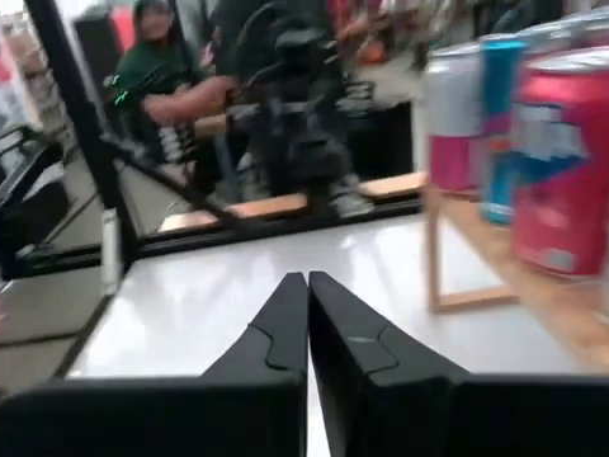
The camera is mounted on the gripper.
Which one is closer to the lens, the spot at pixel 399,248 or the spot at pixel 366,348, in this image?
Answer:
spot at pixel 366,348
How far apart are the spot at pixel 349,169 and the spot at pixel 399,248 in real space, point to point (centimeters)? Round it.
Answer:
15
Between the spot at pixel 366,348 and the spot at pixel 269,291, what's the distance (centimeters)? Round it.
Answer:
54
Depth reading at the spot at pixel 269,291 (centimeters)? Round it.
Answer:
60
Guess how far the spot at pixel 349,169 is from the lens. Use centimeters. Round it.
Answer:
69
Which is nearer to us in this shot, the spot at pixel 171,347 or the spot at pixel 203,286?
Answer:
spot at pixel 171,347
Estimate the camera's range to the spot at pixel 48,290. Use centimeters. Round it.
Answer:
70
